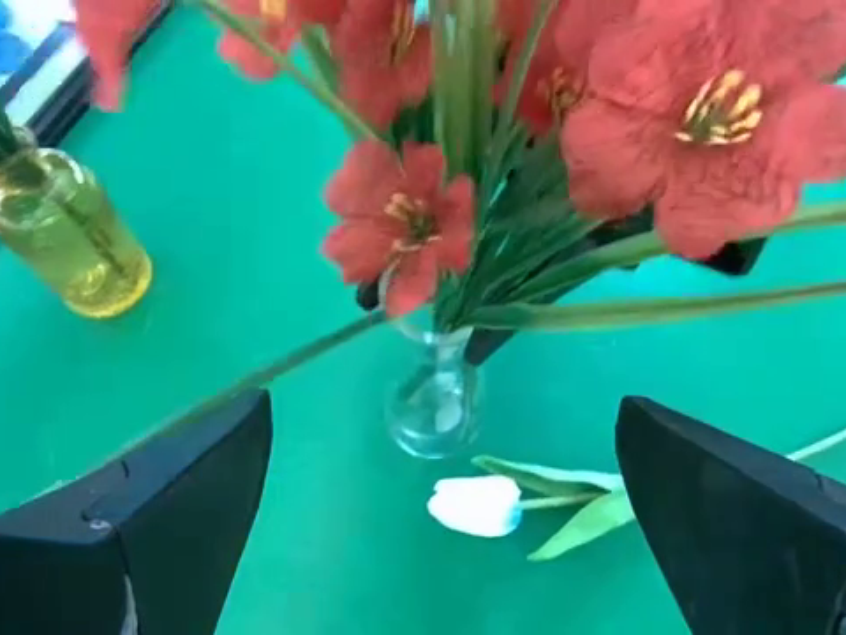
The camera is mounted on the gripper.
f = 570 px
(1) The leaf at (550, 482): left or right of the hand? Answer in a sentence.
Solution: With the gripper as reference, the leaf at (550, 482) sits to the right.
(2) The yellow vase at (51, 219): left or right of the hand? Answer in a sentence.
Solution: With the gripper as reference, the yellow vase at (51, 219) sits to the left.
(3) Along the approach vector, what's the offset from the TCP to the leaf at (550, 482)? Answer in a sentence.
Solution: Along the gripper's pointing direction, the leaf at (550, 482) lies ahead of the fingertips by 174 millimeters.
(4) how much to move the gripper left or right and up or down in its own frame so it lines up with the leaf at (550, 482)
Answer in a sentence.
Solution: To line the gripper up with the leaf at (550, 482) in its own frame, it should move 87 millimeters to the right and 136 millimeters down.
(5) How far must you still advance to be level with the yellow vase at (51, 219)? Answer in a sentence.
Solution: For the fingertips to be even with the yellow vase at (51, 219), the arm must advance 223 millimeters.
